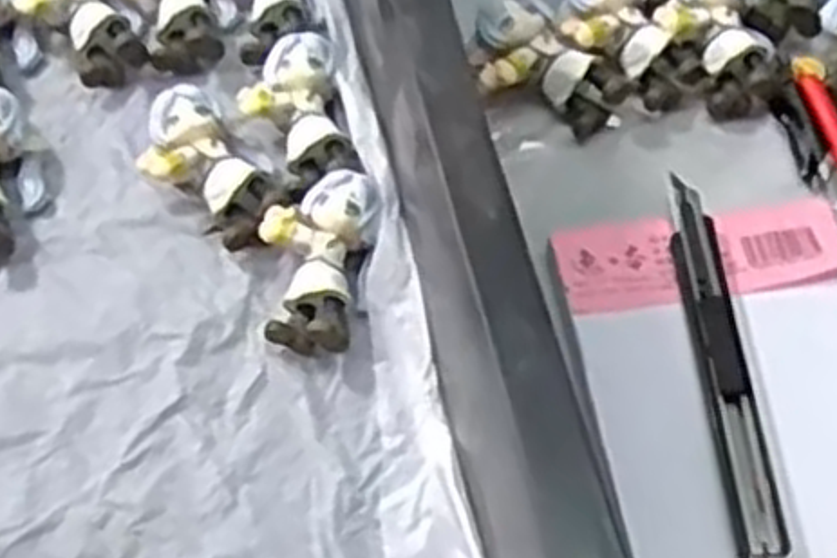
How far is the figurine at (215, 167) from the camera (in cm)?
43.0
